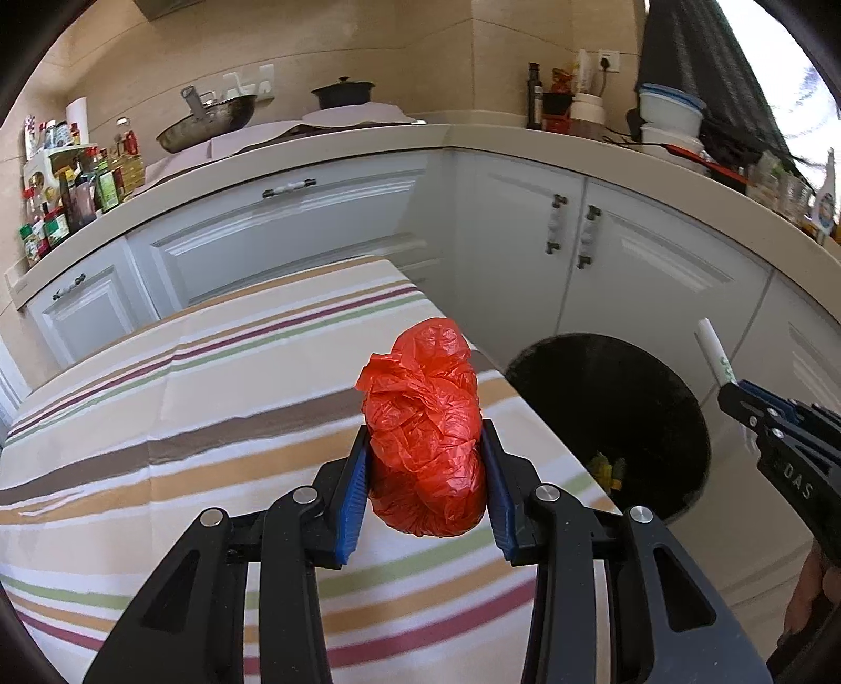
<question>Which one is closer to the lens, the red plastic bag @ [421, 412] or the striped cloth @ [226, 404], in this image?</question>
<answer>red plastic bag</answer>
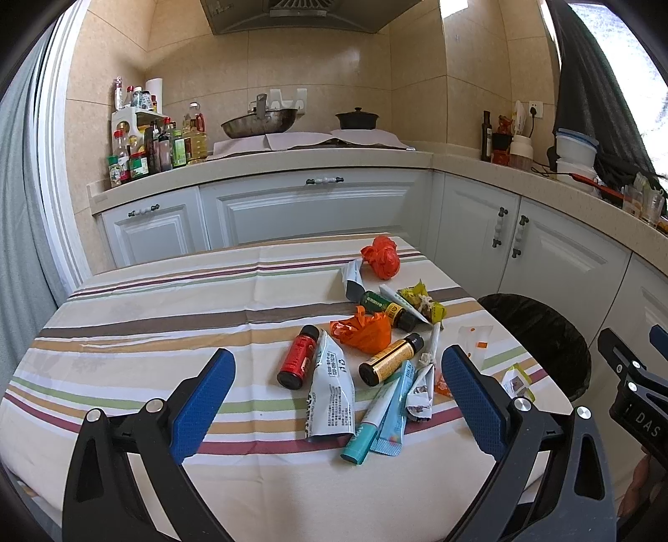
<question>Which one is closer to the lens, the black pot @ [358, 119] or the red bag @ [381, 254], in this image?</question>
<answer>red bag</answer>
